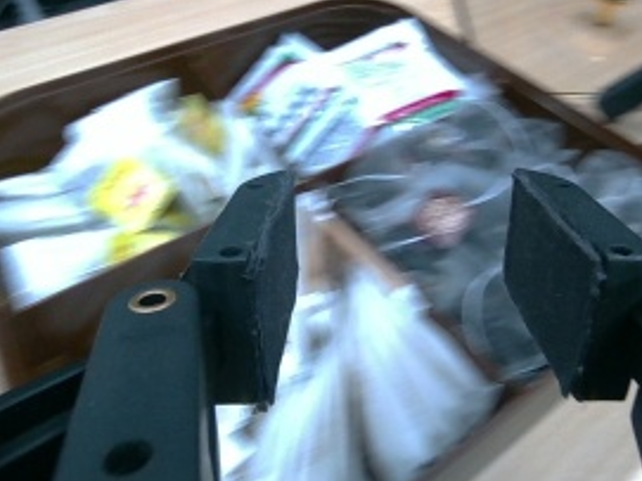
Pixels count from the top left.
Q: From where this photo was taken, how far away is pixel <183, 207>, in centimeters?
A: roughly 23.9 cm
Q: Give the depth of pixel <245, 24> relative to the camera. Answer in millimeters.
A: roughly 301 mm
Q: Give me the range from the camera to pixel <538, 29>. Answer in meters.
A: roughly 0.417 m
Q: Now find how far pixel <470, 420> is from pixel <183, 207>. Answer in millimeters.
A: roughly 154 mm
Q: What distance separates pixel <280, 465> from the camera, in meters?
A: roughly 0.157 m
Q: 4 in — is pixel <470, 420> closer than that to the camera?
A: nope
